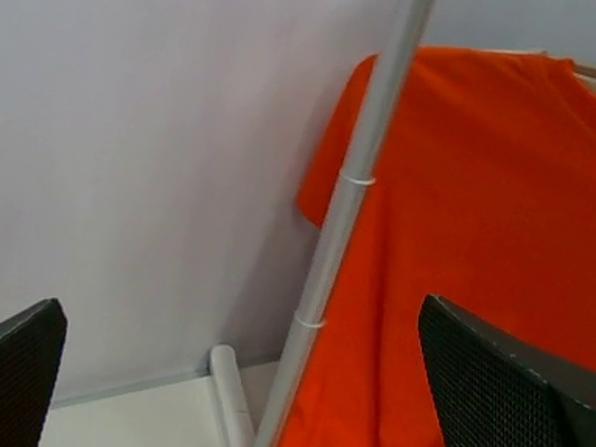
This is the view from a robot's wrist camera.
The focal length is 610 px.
depth of the surface at <44, 142>
50.0 centimetres, roughly.
Please compute the straight-line distance between the surface at <5, 139> and the surface at <518, 186>.
Around 40.8 centimetres, point to point.
Which one is deeper in the image, the surface at <266, 56> or the surface at <576, 134>?
Probably the surface at <266, 56>.
